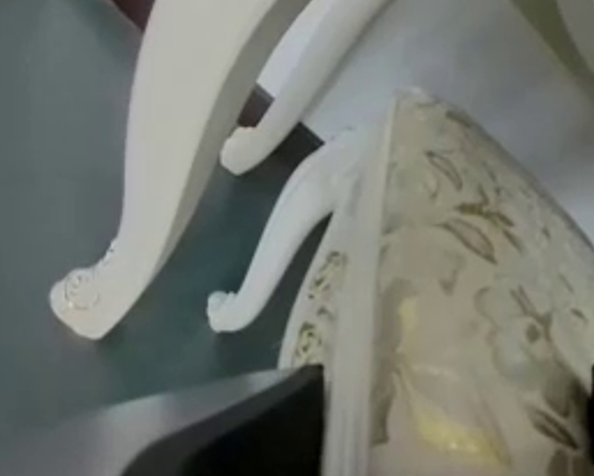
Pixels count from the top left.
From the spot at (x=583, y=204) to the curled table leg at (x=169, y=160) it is 28.3 in.
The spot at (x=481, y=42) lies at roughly 18.2 in from the camera.
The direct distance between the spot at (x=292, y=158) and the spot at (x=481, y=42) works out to 17.2 in.
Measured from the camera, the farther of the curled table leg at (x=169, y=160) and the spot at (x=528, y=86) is the spot at (x=528, y=86).
